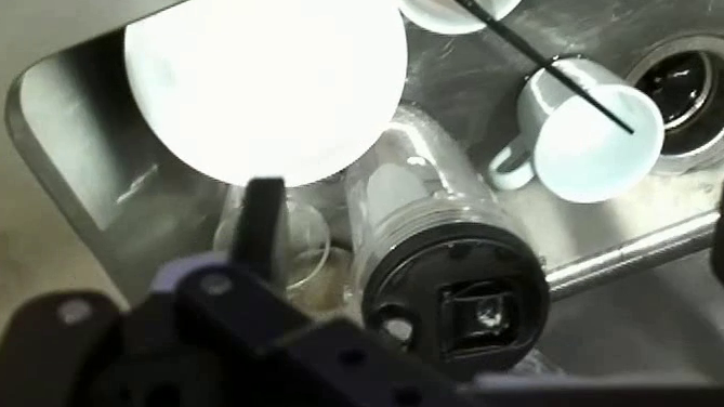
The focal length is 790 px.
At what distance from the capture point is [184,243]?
0.517m

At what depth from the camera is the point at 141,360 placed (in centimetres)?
11.2

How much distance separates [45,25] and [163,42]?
0.131 metres

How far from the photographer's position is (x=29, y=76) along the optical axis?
361mm

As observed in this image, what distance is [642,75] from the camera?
0.591m

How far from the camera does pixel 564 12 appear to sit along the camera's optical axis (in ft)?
1.805

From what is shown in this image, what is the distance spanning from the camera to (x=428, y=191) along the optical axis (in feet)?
1.411

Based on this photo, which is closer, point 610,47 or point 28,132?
point 28,132

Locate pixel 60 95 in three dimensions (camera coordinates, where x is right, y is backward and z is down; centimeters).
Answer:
(-15.7, -40.8, -5.6)

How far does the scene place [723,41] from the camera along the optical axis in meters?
0.575

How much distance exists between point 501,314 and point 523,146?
0.598 feet

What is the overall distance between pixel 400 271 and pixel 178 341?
28.2 centimetres

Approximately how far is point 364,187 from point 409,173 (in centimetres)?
3.7

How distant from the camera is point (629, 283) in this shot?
65.7cm

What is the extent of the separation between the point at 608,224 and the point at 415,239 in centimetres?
31.3

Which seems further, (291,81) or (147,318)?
(291,81)

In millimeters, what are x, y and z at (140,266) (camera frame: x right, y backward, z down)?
(-121, -436, 34)

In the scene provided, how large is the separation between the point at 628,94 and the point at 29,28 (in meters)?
0.368

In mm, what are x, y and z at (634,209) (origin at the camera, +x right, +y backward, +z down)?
(221, -649, 4)

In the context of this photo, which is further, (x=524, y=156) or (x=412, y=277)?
(x=524, y=156)

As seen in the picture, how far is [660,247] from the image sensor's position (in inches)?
25.97

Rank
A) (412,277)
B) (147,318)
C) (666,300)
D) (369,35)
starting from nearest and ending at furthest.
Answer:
(147,318), (412,277), (369,35), (666,300)

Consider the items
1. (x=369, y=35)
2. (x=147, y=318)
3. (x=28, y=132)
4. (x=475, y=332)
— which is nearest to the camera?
(x=147, y=318)
